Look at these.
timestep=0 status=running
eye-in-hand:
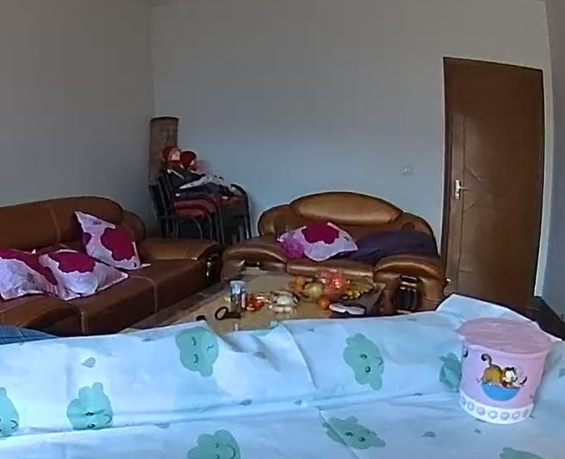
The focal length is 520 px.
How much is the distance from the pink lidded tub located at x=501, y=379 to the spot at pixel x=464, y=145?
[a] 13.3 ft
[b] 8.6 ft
[a]
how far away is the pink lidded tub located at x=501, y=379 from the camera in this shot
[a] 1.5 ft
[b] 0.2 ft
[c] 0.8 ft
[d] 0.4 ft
[a]
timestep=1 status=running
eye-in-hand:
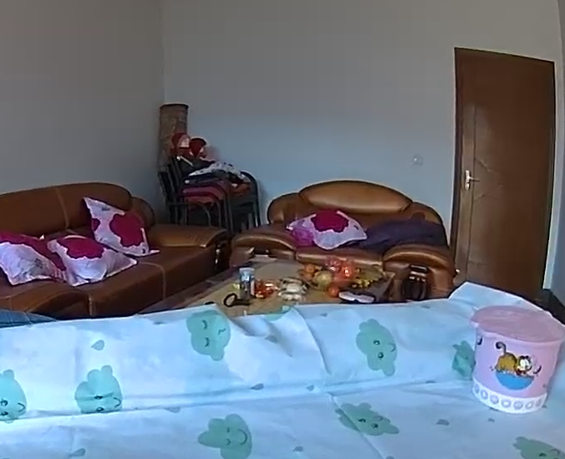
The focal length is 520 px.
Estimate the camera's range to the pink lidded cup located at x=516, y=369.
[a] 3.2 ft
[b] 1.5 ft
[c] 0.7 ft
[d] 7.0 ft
[b]
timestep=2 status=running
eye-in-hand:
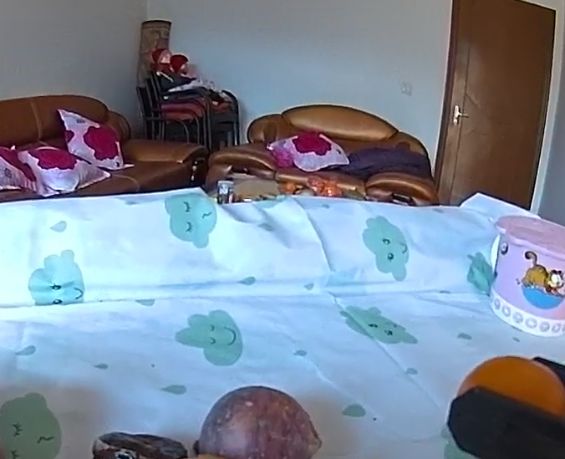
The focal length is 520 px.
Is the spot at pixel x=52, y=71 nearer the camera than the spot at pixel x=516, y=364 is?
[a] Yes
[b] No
[b]
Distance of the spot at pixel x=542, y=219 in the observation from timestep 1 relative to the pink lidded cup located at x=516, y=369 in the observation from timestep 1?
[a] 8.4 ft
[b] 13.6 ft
[b]
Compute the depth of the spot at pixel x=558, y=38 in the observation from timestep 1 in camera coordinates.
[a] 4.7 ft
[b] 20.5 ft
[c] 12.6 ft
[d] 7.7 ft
[c]
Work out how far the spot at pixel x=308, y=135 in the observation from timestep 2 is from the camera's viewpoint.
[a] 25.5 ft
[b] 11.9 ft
[b]
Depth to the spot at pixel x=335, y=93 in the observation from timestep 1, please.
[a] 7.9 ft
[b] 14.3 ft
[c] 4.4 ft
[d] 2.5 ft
[b]
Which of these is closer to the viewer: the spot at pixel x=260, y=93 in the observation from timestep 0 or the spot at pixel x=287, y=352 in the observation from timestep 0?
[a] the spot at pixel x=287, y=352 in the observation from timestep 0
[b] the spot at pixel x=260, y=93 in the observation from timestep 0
[a]
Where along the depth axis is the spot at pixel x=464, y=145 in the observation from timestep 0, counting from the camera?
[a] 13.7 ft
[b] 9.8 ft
[a]
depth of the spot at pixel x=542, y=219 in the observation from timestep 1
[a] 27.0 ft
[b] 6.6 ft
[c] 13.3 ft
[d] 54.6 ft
[c]
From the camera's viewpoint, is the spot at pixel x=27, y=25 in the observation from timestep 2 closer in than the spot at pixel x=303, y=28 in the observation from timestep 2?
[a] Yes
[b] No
[a]
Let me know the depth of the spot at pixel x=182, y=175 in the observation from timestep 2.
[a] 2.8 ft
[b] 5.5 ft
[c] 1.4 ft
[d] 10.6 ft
[d]
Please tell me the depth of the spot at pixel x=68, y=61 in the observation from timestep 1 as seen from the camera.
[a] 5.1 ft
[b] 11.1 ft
[b]
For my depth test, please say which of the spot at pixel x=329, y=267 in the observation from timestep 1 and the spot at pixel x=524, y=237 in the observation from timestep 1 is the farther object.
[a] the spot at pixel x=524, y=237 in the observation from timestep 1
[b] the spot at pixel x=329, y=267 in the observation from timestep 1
[a]
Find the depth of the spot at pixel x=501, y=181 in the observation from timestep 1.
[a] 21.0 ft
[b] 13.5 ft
[b]
